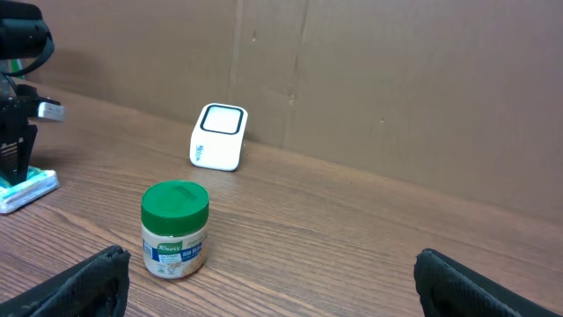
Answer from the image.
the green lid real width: 5.9 cm
